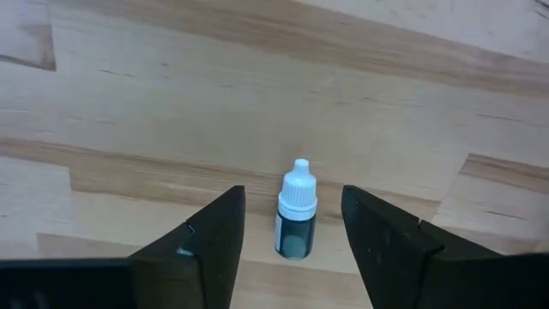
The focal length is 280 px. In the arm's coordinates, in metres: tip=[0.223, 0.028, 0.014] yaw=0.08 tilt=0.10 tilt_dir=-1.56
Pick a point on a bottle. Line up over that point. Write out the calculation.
Bottle: pixel (296, 214)
Going straight down, the gripper lands at: (297, 182)
Offset right in the picture ≈ -0.001 m
Offset up in the picture ≈ -0.014 m
Picture right, in the arm's axes = (cos(yaw), sin(yaw)) = (cos(0.08), sin(0.08)) = (0.997, 0.080)
Picture up, in the arm's axes = (-sin(yaw), cos(yaw)) = (-0.080, 0.997)
Move = offset right · picture right + offset up · picture up = -0.001 · (0.997, 0.080) + (-0.014) · (-0.080, 0.997) = (0.000, -0.014) m
Goal = tip + move = (0.223, 0.028) + (0.000, -0.014) = (0.223, 0.014) m
Length of the move = √(0.000² + (-0.014)²) = 0.014 m
Lined up before moving (within 0.02 m)? 0.014 < 0.02, so yes
